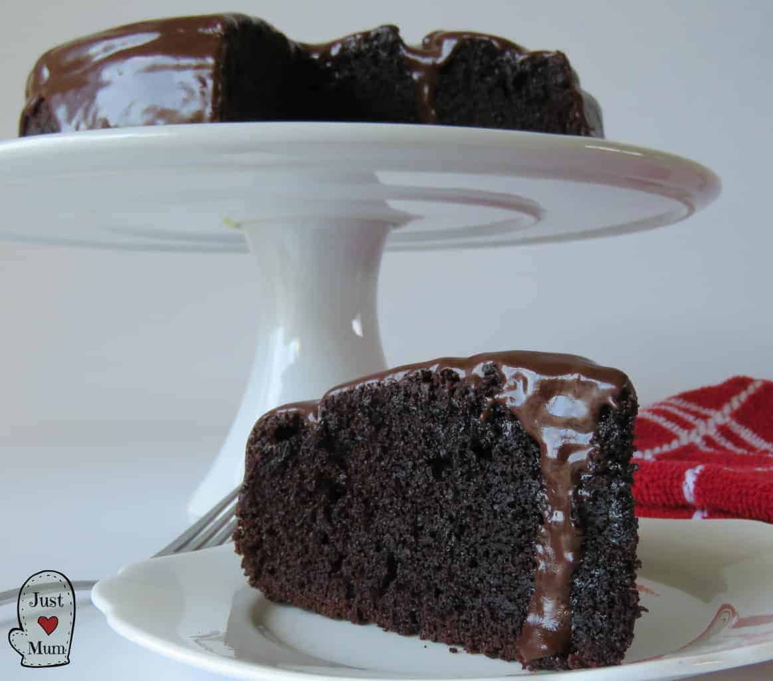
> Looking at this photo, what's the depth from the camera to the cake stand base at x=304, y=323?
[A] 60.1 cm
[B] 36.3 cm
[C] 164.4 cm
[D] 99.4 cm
A
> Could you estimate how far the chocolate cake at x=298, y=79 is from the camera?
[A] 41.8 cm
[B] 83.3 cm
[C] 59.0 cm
C
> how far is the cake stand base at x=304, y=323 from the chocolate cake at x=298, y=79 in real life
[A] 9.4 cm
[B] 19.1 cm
A
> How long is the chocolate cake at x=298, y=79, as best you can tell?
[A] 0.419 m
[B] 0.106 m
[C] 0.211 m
C
